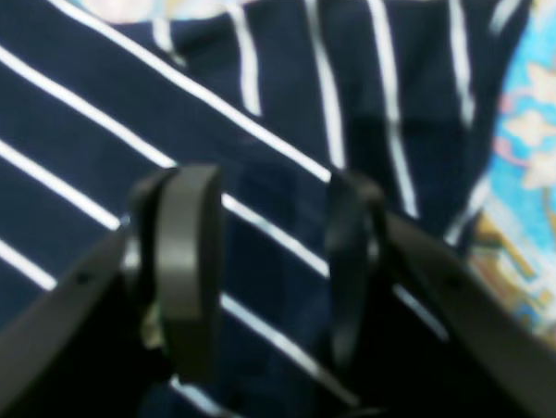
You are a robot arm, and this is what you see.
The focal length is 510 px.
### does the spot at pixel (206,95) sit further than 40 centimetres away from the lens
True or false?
False.

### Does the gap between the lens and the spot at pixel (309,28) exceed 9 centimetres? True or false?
True.

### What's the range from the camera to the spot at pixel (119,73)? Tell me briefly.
In camera coordinates, the spot at pixel (119,73) has a depth of 18 centimetres.

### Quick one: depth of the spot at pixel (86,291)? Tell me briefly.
In camera coordinates, the spot at pixel (86,291) has a depth of 8 centimetres.

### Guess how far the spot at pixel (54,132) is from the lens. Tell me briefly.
The range from the camera to the spot at pixel (54,132) is 18 centimetres.

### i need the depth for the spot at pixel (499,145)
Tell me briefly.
The camera is separated from the spot at pixel (499,145) by 20 centimetres.

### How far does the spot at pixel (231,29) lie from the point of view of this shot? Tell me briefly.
The z-distance from the camera to the spot at pixel (231,29) is 19 centimetres.

